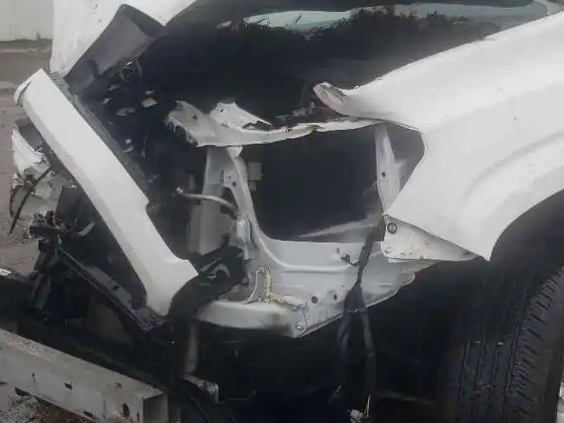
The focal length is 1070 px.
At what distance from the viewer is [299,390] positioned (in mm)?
2647

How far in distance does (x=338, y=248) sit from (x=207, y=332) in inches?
15.9

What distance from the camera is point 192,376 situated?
105 inches

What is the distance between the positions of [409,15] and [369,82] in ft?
2.73

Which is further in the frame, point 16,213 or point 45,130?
point 16,213

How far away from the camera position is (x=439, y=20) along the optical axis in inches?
125

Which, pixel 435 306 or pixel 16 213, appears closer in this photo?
pixel 435 306

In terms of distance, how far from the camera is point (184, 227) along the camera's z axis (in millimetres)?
2677

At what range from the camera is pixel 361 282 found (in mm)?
2384

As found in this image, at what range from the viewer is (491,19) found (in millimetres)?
3109

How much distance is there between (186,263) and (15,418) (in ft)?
5.46

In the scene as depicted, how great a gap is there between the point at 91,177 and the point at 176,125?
0.92 ft

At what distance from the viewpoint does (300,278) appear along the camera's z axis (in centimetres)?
247

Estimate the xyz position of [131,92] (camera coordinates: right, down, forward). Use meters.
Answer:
(-0.39, -0.31, 2.83)

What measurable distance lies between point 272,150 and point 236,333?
0.45m

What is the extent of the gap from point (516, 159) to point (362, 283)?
0.48 m

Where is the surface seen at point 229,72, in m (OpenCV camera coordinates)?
(-0.14, -0.38, 2.94)

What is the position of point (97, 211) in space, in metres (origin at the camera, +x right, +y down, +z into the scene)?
(-0.43, 0.00, 2.55)

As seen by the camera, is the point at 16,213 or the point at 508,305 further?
the point at 16,213

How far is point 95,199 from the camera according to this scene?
2.50 m

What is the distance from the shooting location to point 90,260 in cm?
292
